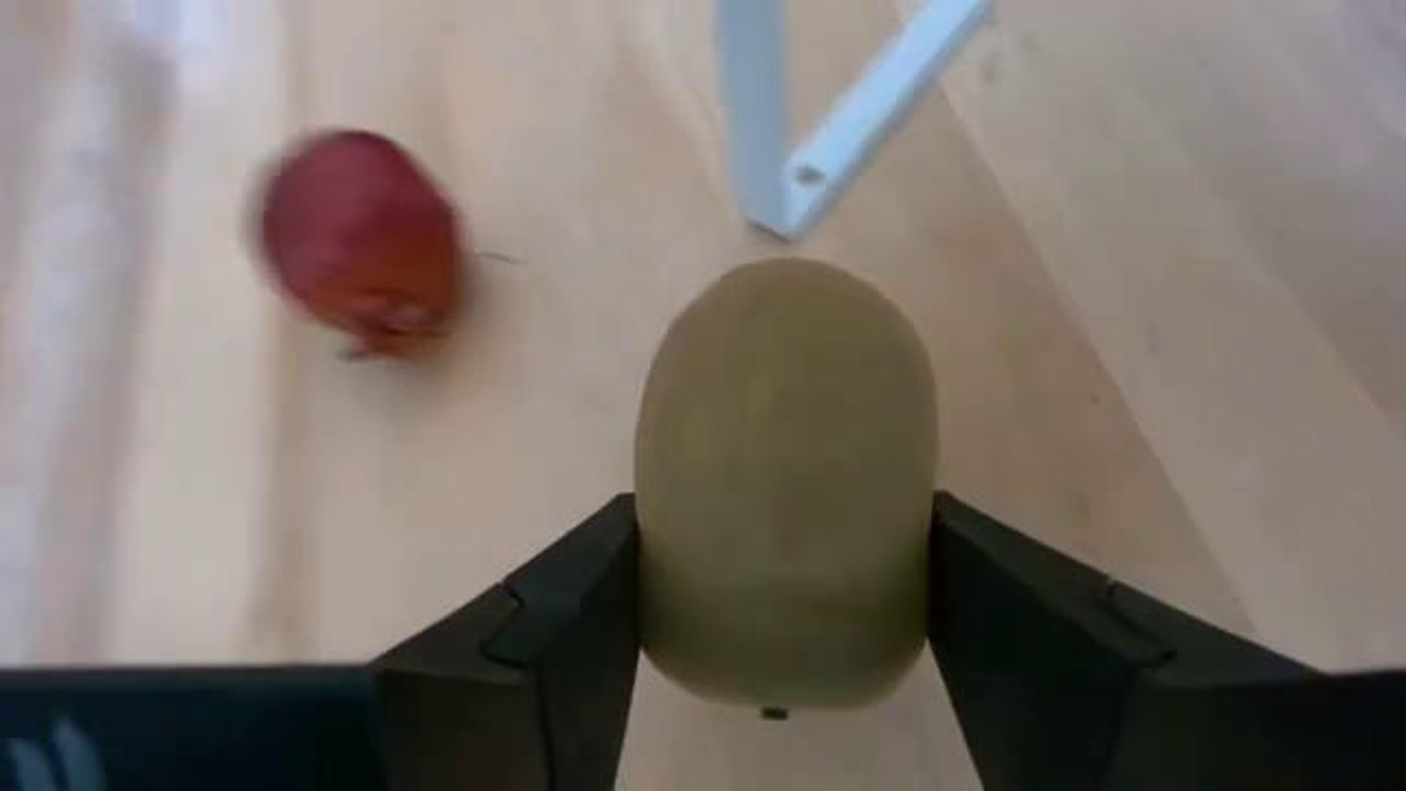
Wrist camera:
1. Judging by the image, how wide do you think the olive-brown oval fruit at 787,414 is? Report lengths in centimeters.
3.9 cm, roughly.
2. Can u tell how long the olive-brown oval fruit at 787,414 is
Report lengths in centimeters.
6.0 cm end to end.
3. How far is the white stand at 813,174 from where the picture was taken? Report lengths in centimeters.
19.1 cm, roughly.
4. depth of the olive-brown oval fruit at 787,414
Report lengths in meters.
Looks like 0.088 m.
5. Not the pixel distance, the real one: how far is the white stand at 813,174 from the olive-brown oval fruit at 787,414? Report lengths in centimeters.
About 12.2 cm apart.
